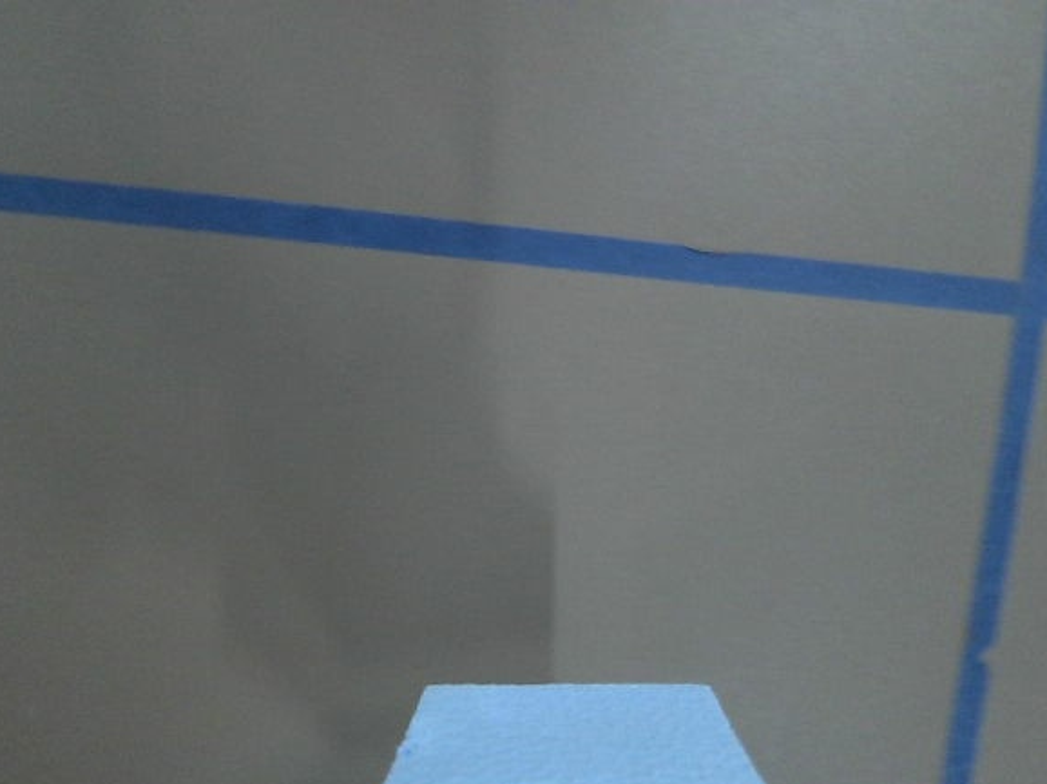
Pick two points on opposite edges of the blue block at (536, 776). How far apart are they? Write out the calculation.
Actual size ~ 5.9 cm
Edges: (388, 776), (758, 776)
Size in pixels = 758 - 388 = 370 px
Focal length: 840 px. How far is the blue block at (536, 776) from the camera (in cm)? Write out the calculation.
Depth = focal length * actual size / size in pixels = 840 * 5.9 / 370 = 13.4 cm
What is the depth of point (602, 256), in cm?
23.8
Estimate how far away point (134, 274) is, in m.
0.223
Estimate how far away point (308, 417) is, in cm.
23.3
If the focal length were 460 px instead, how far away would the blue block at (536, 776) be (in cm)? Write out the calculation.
Depth = focal length * actual size / size in pixels = 460 * 5.9 / 370 = 7.3 cm
